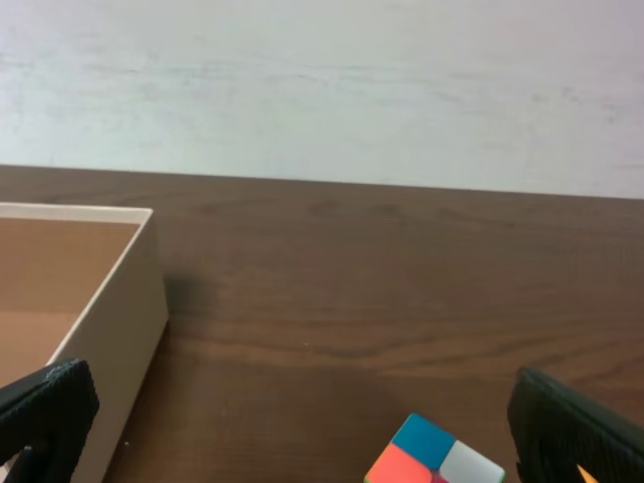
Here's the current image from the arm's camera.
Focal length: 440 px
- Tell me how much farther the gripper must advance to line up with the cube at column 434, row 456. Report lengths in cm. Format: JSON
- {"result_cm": 7.4}
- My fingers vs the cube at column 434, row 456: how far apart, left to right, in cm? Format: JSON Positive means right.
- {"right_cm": 6.6}
